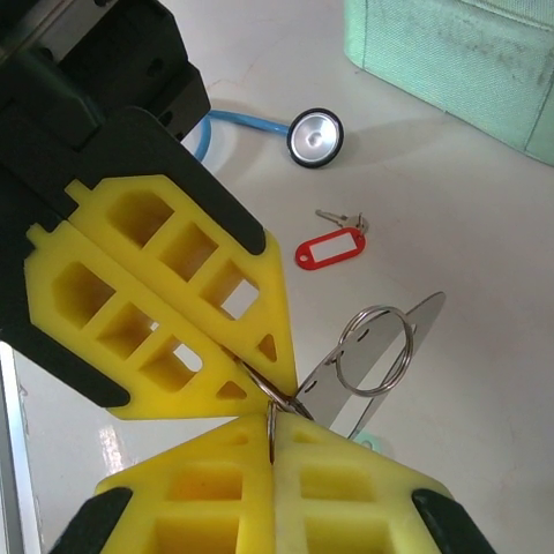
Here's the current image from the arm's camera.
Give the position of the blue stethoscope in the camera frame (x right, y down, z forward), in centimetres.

3.9, -10.9, 35.0

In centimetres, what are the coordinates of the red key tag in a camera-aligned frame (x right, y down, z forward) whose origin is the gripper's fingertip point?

4.3, -5.3, 21.5

